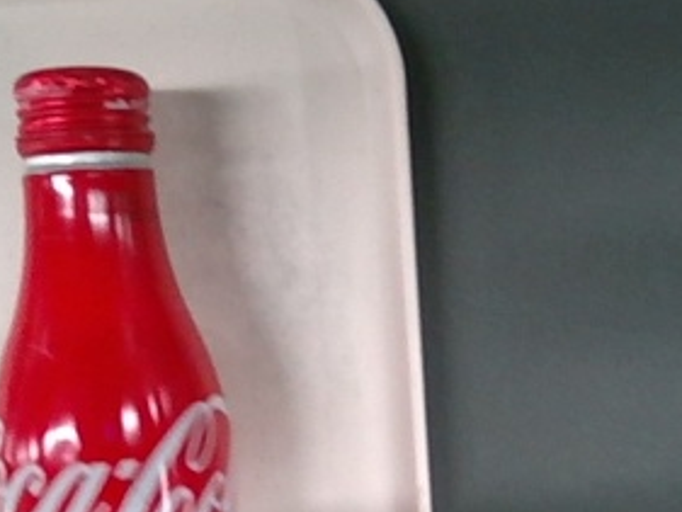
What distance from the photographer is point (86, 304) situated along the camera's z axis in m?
0.190

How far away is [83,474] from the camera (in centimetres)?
18.4

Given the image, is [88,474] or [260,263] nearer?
[88,474]

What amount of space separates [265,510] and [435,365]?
0.058 m

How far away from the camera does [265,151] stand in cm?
23.8

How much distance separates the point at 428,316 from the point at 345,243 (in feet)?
0.094

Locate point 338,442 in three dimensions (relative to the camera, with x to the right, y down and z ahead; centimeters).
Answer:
(-0.1, 4.9, 24.0)

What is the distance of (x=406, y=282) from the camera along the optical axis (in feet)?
0.774

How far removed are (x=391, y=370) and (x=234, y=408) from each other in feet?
0.137

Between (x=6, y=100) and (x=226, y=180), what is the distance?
0.059 meters

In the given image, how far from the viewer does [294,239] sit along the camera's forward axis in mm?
239

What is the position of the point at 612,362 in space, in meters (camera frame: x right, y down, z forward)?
(0.071, 0.028, 0.242)

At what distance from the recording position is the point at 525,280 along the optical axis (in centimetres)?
24.2

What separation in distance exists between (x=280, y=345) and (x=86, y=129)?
76mm

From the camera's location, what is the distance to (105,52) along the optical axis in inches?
9.38

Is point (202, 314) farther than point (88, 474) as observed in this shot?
Yes

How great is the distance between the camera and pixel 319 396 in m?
0.240

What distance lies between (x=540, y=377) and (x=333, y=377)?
0.177 feet

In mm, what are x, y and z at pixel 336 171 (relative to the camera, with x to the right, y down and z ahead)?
(-1, -21, 238)

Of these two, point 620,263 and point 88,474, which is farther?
point 620,263

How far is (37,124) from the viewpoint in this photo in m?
0.195
